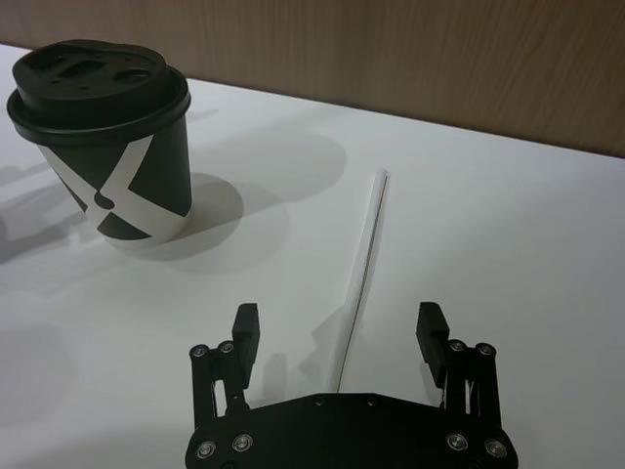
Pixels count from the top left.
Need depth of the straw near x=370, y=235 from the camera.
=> Around 0.273 m.
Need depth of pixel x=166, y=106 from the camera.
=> Around 0.197 m.
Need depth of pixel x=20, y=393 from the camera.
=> Around 0.186 m.
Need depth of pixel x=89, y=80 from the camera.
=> Around 0.191 m.
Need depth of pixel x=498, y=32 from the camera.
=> Around 0.317 m.
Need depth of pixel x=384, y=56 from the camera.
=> Around 0.358 m.
